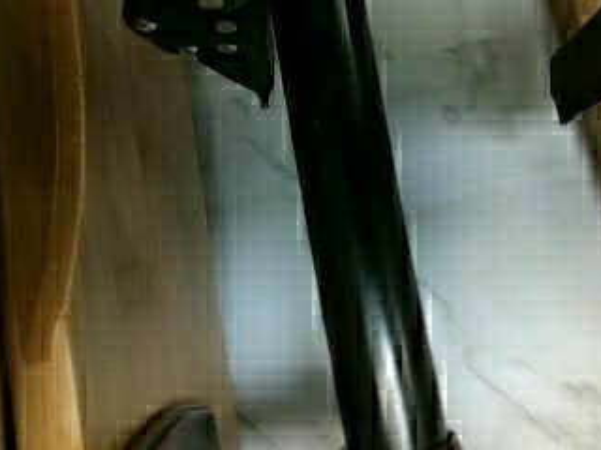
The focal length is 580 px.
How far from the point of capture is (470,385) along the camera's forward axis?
0.20 meters

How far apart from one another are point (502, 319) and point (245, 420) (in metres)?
0.10

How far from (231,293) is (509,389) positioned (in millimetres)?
102

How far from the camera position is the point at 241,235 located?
0.21m

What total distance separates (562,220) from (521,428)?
7.2 centimetres

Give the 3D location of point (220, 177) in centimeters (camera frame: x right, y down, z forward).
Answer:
(-3.0, -1.8, 21.8)

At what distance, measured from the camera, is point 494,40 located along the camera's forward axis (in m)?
0.21

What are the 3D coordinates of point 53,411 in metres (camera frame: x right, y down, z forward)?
(-0.039, 0.030, 0.093)

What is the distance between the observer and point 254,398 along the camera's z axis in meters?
0.21

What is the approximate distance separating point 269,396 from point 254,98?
110 mm

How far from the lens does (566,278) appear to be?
19.8 centimetres

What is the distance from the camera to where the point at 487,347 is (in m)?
0.20

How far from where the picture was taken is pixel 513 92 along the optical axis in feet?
0.68

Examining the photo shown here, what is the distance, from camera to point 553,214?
0.20 m

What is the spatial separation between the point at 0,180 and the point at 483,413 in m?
0.17

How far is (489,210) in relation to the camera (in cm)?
20.4

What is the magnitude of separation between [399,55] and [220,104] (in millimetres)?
69

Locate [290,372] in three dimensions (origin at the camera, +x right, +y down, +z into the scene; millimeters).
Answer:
(-4, 53, 208)
